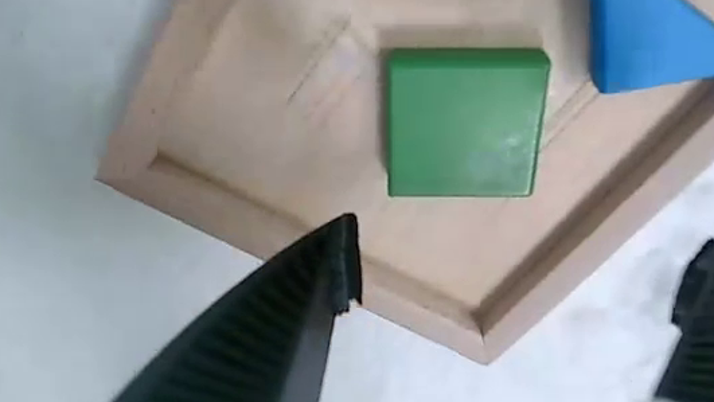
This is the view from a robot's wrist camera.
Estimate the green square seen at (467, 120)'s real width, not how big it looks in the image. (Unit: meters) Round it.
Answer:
I'd put it at 0.04 meters.
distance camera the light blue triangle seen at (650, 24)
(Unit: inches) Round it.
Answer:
5 inches from the camera.
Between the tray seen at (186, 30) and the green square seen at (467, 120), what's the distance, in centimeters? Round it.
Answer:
My estimate is 7 centimeters.
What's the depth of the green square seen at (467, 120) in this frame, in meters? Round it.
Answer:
0.14 meters.
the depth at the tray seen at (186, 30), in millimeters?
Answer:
Looks like 136 millimeters.
